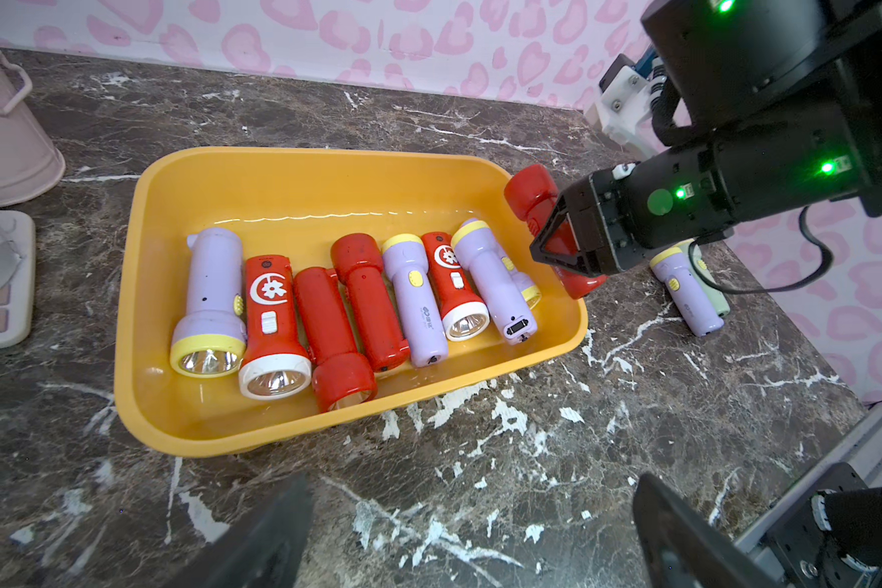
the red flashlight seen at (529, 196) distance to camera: 310mm
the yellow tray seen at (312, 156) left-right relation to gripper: Left
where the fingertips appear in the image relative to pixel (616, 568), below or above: Above
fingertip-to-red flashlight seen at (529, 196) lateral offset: Right: 54mm
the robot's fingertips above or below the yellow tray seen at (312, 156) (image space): Below
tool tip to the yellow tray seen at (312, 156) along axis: 286mm
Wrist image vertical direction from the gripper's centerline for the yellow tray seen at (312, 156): Up
